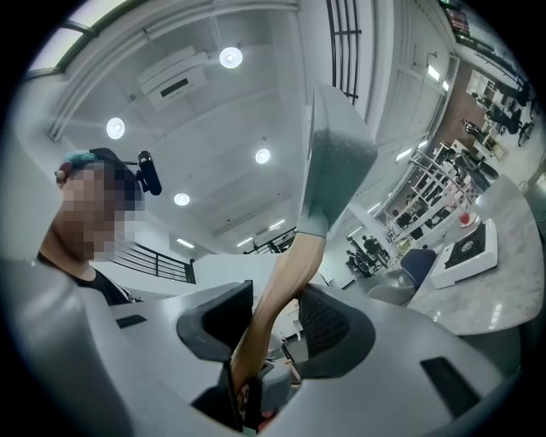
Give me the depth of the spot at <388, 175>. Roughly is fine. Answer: 3.8 m
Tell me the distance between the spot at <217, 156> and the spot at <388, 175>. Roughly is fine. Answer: 6.3 m
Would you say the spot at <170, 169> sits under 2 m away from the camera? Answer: no
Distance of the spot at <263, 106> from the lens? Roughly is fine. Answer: 3.4 m
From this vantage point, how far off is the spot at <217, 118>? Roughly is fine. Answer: 3.2 m
